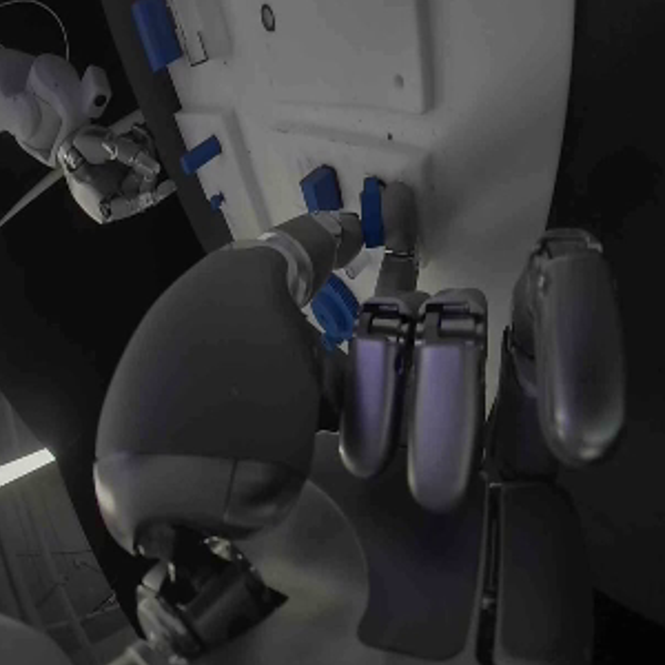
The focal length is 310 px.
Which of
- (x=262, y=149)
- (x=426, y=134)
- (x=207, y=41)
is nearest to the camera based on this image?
(x=426, y=134)

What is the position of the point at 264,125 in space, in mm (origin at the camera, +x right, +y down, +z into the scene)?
(-51, -121, 198)

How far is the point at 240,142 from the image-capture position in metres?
0.23

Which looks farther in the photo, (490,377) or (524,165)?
(490,377)

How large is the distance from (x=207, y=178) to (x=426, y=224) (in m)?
0.29

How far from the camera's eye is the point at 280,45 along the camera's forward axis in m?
0.13

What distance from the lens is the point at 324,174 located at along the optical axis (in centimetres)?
15.8

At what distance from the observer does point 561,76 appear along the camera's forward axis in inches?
2.50

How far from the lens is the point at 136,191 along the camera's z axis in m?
0.35

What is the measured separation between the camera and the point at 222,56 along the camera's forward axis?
0.558ft

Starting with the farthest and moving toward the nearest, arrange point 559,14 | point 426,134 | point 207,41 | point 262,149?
point 262,149 → point 207,41 → point 426,134 → point 559,14

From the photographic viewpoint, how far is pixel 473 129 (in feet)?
0.32

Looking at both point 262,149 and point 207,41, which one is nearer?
point 207,41

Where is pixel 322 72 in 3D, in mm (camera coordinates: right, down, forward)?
(-5, -99, 122)

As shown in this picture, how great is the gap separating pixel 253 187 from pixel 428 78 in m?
0.20

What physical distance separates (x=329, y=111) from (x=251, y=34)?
69 millimetres

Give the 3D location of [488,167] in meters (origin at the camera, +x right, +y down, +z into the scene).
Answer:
(0.063, -0.051, 0.103)

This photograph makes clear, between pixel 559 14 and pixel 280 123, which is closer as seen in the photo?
pixel 559 14

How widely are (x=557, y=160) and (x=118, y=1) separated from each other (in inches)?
25.18

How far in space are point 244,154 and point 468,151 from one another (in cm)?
20.2

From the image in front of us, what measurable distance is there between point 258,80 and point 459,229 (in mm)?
154

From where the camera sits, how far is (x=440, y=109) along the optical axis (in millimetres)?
103

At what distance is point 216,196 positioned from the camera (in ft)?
1.03
